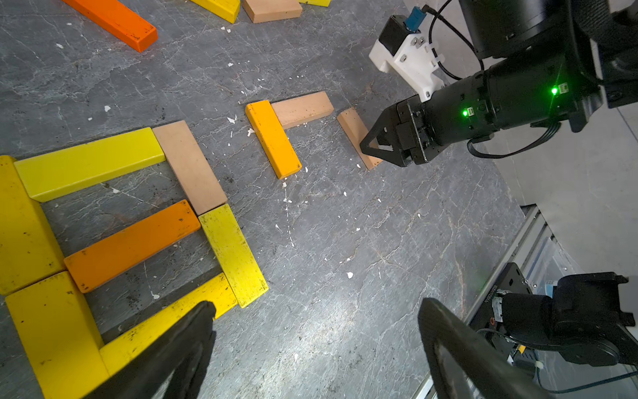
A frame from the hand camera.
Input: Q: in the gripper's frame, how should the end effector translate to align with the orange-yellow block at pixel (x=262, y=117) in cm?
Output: Left 6.5 centimeters; up 4.2 centimeters.
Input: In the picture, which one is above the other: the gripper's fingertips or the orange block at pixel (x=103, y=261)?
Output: The orange block at pixel (x=103, y=261).
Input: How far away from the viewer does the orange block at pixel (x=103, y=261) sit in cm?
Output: 16.9 centimeters.
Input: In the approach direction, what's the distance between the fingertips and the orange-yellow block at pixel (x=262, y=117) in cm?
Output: 21.0 centimeters.
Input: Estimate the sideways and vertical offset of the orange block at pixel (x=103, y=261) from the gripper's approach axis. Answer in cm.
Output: Left 16.3 centimeters; down 3.3 centimeters.
